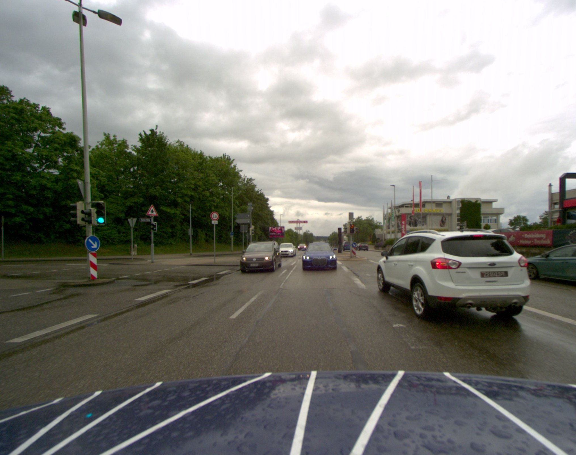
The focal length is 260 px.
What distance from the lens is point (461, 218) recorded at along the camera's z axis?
200 ft

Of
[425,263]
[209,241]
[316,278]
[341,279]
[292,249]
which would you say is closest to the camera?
[425,263]

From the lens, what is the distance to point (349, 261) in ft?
64.2

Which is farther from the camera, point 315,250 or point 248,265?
point 315,250

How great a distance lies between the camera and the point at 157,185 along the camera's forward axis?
1378 inches

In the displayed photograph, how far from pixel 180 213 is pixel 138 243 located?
19.8 ft

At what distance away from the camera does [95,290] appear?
9.86m

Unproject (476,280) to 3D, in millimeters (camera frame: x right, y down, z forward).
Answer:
(3051, 852, 3822)

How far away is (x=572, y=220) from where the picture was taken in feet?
86.7

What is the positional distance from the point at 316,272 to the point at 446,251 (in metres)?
9.43

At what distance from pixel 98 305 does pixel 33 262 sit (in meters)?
18.0

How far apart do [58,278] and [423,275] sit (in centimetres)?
1489

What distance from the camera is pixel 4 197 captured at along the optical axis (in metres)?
23.5

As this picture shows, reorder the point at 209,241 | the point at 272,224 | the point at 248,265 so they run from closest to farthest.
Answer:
the point at 248,265, the point at 209,241, the point at 272,224

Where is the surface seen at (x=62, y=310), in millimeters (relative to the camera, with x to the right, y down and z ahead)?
(-5676, 2132, 7120)

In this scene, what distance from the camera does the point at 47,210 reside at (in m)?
24.6

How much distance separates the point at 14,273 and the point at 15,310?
9088 mm

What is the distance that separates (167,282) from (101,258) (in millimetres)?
17805

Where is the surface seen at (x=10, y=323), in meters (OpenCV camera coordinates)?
(-5.95, 2.11, 6.16)

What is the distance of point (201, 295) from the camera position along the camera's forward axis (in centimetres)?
843

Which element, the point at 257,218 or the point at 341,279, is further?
the point at 257,218

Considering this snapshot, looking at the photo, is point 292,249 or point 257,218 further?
point 257,218

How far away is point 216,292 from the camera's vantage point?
8.79 m
